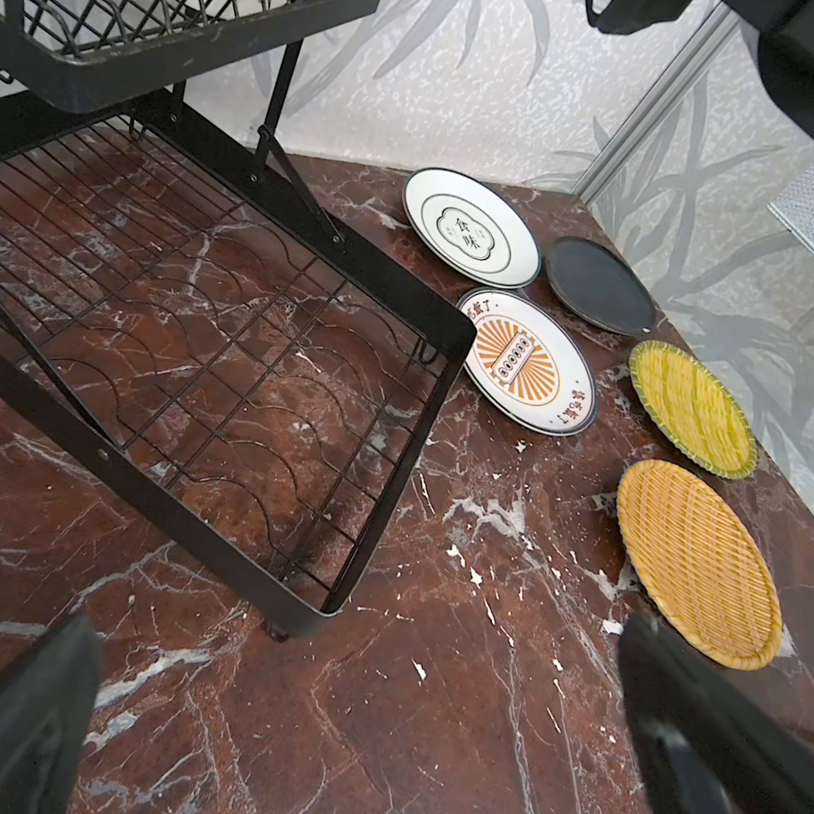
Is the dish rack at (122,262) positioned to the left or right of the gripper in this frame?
Hmm, left.
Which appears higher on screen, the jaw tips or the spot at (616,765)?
The jaw tips are higher in the camera image.
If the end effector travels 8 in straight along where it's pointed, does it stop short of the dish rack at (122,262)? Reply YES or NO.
YES
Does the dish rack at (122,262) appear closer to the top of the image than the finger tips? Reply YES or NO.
YES.
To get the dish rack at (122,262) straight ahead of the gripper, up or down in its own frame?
Go down.
